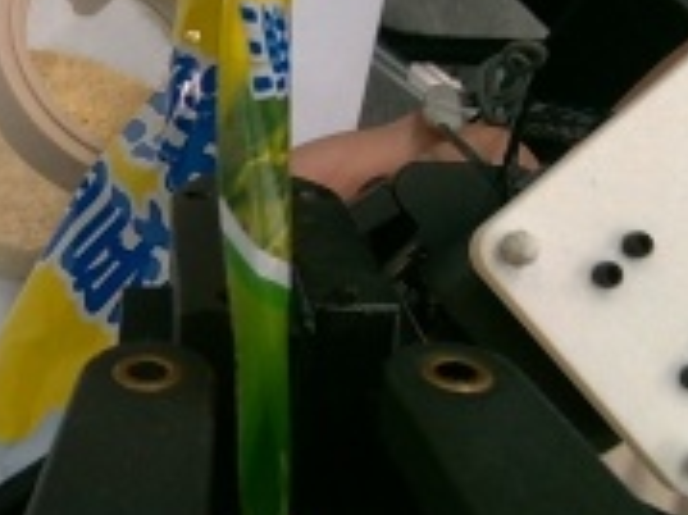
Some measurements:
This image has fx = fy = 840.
- pixel [351, 393] ↔ the jar at [13, 136] distance: 6.1 in
- greater camera distance (pixel [624, 209], the jar at [13, 136]): The jar at [13, 136]
- pixel [1, 40]/pixel [117, 44] farther from lens: Pixel [117, 44]
- closer one (pixel [486, 194], pixel [639, 355]): Pixel [639, 355]
